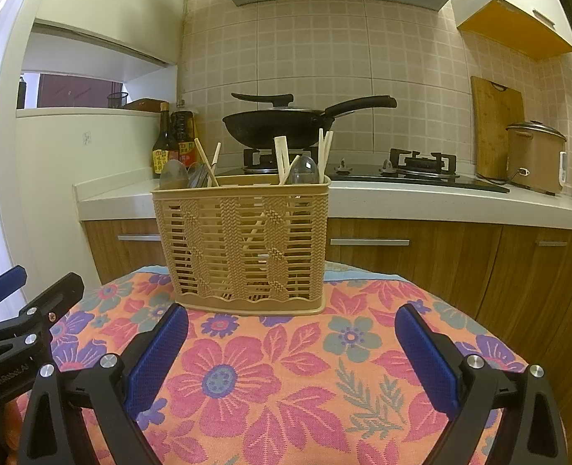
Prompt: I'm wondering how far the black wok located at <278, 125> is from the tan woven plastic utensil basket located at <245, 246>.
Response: Around 0.425m, point to point.

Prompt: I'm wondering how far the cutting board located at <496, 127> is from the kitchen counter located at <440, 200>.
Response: Around 0.829m, point to point.

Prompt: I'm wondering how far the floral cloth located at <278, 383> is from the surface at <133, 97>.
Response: Around 1.304m, point to point.

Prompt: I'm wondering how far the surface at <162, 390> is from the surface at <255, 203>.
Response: Around 0.191m, point to point.

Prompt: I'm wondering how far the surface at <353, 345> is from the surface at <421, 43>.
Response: Around 1.138m, point to point.

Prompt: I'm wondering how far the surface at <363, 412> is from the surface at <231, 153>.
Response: Around 1.008m, point to point.

